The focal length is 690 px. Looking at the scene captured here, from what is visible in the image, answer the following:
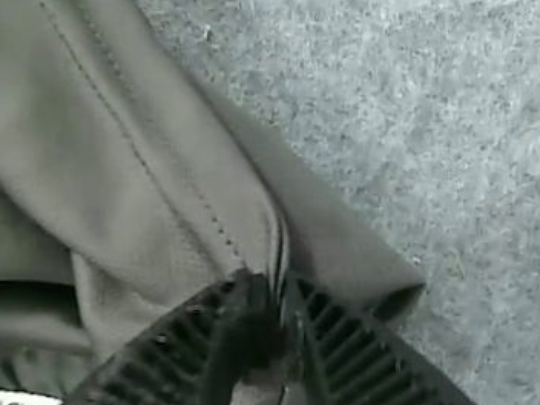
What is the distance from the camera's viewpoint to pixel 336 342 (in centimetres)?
11.4

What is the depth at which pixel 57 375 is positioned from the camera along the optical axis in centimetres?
15.6

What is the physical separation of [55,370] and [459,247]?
95mm

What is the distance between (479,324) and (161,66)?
0.093m

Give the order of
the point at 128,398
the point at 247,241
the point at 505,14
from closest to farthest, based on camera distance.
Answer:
1. the point at 128,398
2. the point at 247,241
3. the point at 505,14

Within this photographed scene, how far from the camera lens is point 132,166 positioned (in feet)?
0.473

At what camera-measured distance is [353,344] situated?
4.36 inches

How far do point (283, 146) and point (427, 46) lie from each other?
0.156 feet

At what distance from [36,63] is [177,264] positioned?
0.165 ft

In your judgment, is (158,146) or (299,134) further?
(299,134)

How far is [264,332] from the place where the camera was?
5.01 inches

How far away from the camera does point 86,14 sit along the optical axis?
149 millimetres

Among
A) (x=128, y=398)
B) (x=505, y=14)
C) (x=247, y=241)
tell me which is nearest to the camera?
(x=128, y=398)

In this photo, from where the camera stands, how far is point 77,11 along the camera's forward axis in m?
0.148

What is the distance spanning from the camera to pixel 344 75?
0.562ft

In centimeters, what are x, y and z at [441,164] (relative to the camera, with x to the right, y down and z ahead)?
(4.1, -0.9, 16.6)

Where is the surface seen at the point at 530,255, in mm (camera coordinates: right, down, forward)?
(61, 12, 160)

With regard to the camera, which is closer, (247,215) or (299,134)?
(247,215)

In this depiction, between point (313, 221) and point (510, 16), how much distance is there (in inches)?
2.84

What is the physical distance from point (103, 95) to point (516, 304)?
0.103m

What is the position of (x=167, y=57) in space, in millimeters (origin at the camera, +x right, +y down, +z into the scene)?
(-21, -30, 148)

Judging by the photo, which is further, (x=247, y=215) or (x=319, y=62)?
(x=319, y=62)

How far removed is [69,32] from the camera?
0.480 ft
